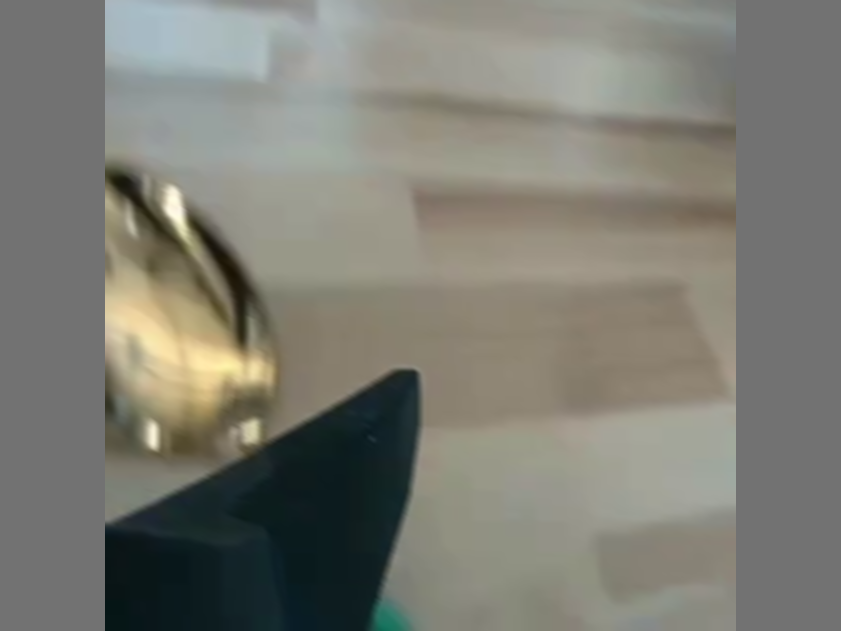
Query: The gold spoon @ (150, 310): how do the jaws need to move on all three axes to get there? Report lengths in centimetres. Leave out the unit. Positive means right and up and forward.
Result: (-8.1, 0.8, 1.8)
